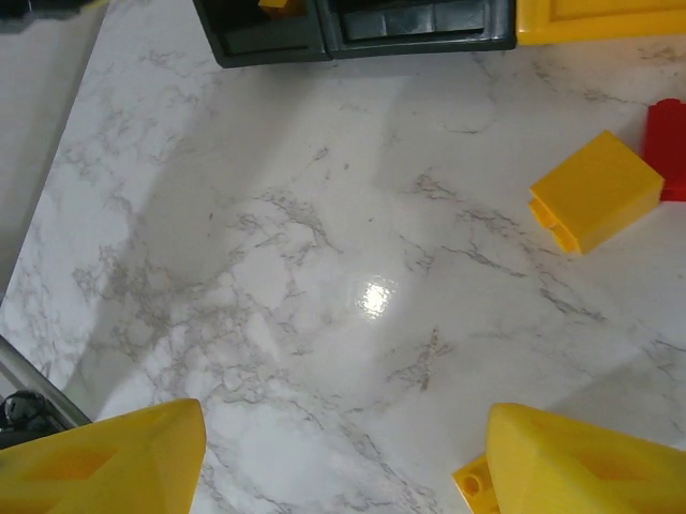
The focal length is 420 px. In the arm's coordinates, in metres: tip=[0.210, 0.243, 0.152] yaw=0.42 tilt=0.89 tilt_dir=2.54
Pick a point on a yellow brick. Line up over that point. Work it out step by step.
Yellow brick: at (604, 187)
Going straight down, the gripper lands at: (501, 406)
Gap right in the image ≈ 0.058 m
Gap up in the image ≈ 0.087 m
Image right, in the arm's axes = (cos(yaw), sin(yaw)) = (cos(0.42), sin(0.42)) = (0.913, 0.408)
Image up, in the arm's axes = (-sin(yaw), cos(yaw)) = (-0.408, 0.913)
Move = gap right * image right + gap up * image up = 0.058 * (0.913, 0.408) + 0.087 * (-0.408, 0.913) = (0.017, 0.103) m
Goal = tip + move = (0.210, 0.243) + (0.017, 0.103) = (0.227, 0.346) m
Length of the move = sqrt(0.017^2 + 0.103^2) = 0.104 m
Lined up already (within 0.02 m)? 0.104 >= 0.02, so no
